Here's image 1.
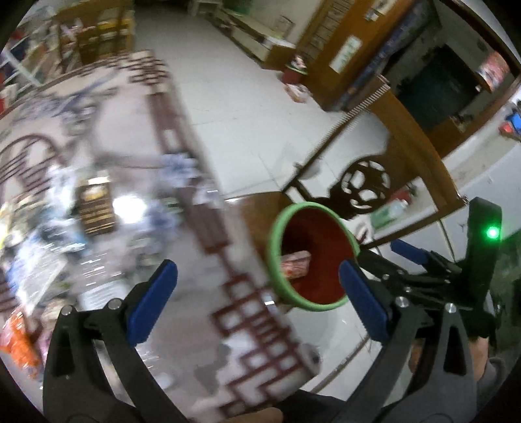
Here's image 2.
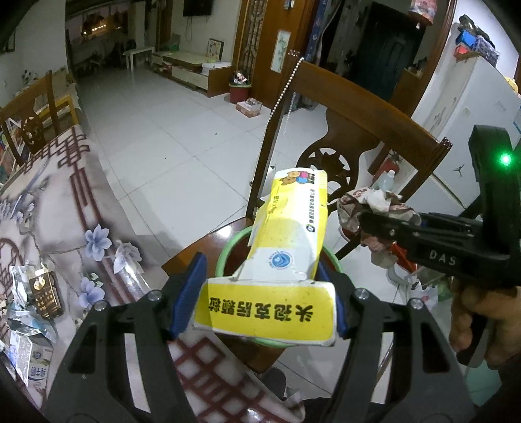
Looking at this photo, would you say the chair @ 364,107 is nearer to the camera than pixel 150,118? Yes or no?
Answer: yes
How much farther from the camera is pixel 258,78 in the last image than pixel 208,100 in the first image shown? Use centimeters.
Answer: 48.2
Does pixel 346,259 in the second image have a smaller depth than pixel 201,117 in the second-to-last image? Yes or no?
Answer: yes
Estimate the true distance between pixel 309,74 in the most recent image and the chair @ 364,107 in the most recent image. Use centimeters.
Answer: 14.3
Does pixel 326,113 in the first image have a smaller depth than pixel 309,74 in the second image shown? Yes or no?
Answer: no
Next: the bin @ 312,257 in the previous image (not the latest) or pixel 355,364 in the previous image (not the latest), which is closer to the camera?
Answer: bin @ 312,257 in the previous image (not the latest)
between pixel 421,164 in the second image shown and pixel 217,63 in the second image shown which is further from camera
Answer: pixel 217,63 in the second image shown
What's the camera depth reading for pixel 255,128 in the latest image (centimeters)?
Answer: 182.4
